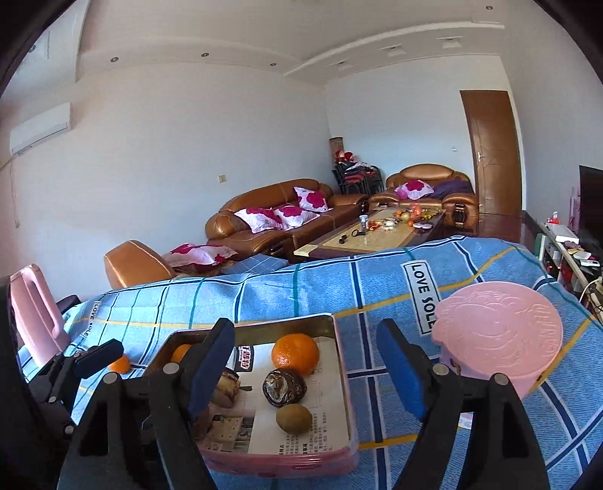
Which one's nearer, pixel (374, 111) or pixel (387, 354)? Tell me briefly.
Pixel (374, 111) and pixel (387, 354) differ in depth, and the closer of them is pixel (387, 354).

Which one's nearer, pixel (191, 120) or pixel (476, 150)? Tell me briefly.
Pixel (191, 120) and pixel (476, 150) differ in depth, and the closer of them is pixel (191, 120).

Which one's nearer, pixel (313, 203) or pixel (436, 244)? Tell me briefly.
Pixel (313, 203) and pixel (436, 244) differ in depth, and the closer of them is pixel (436, 244).

So is pixel (185, 101) further from the camera than 4.4ft, would you say? Answer yes or no.
Yes

